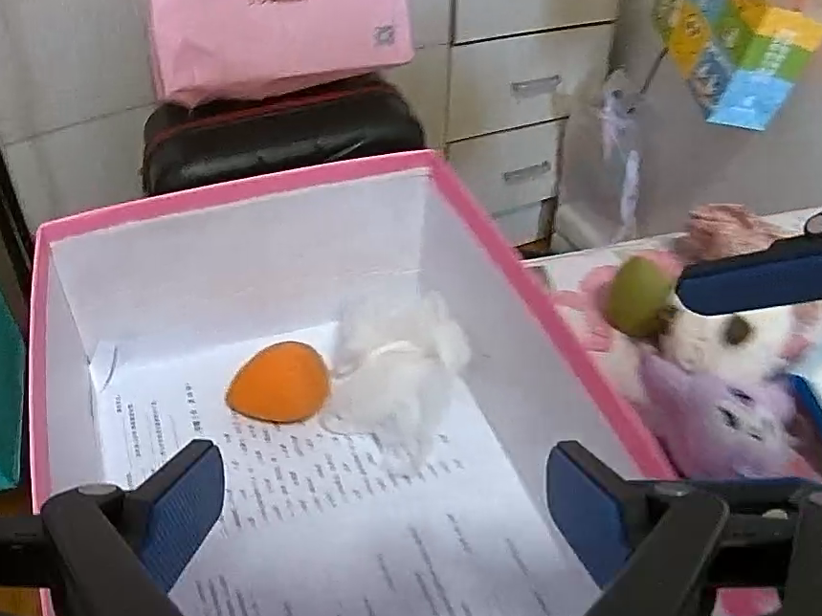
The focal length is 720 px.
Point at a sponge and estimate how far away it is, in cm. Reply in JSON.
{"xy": [276, 379], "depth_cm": 35.1}
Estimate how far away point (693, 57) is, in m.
0.900
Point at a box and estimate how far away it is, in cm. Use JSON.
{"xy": [589, 386], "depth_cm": 26.0}
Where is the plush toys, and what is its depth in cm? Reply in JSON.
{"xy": [719, 366], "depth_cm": 34.2}
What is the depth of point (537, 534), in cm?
31.8
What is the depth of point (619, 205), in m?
1.244
